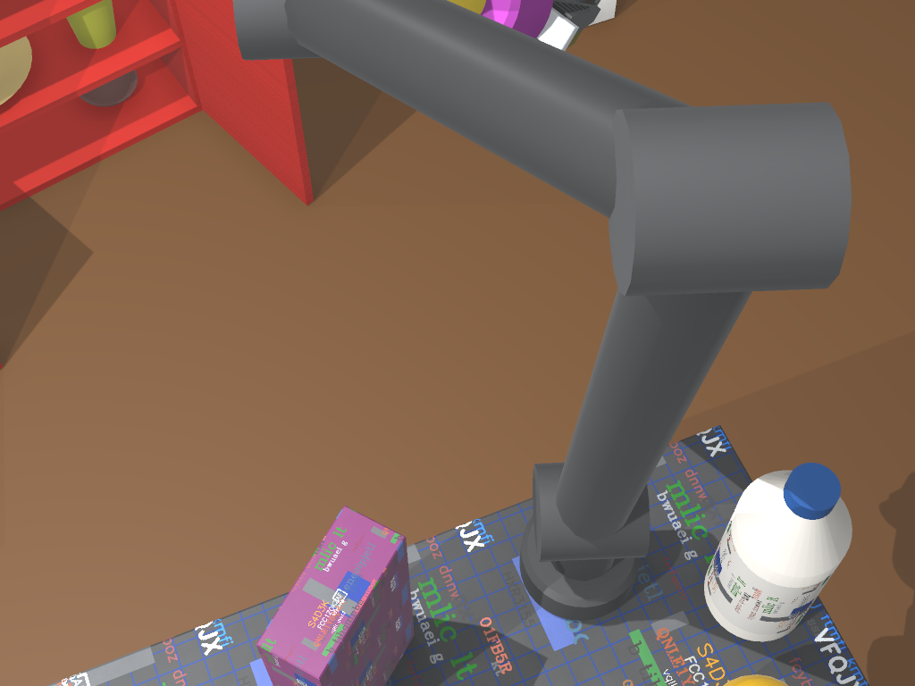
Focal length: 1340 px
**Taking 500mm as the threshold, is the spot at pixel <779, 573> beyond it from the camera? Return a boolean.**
true

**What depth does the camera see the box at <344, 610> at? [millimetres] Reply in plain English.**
727mm, roughly.

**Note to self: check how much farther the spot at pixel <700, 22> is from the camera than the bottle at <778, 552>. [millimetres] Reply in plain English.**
1509mm more distance.

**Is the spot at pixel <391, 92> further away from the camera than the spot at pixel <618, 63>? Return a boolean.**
false

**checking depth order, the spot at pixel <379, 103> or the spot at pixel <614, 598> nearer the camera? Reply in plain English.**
The spot at pixel <614, 598> sits closer.

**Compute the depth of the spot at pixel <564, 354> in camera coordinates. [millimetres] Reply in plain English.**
Approximately 1969mm.

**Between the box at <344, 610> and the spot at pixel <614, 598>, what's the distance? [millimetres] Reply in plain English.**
My estimate is 226mm.

